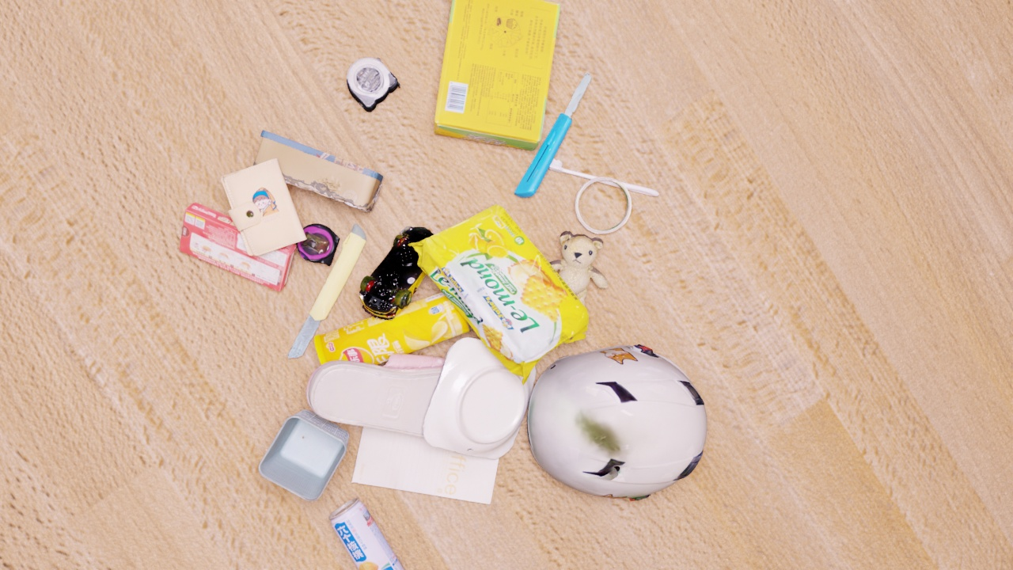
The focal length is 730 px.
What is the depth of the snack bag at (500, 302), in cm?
101.3
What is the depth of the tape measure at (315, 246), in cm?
104.1
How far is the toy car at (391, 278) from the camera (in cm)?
103.5
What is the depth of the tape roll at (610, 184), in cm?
109.7
